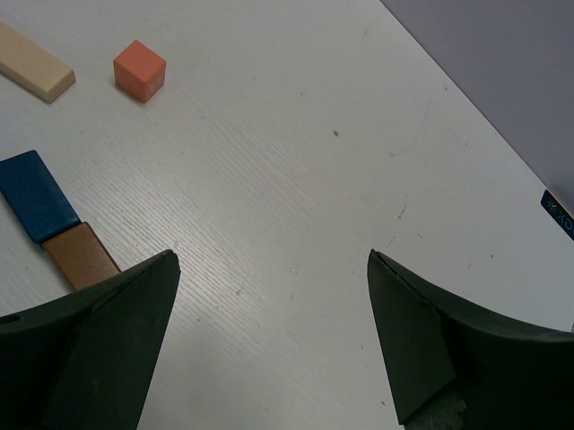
(1) Is the blue block located at (42, 210) left of the claw? (yes/no)
Solution: Yes
(2) In the camera's frame, what displacement brings the blue block located at (42, 210) to where the pale tan block located at (24, 62) is? Give left/right, up/down and forward/back. (Unit: cm)
Solution: 3.7 cm to the left, 11.2 cm up, 3.3 cm forward
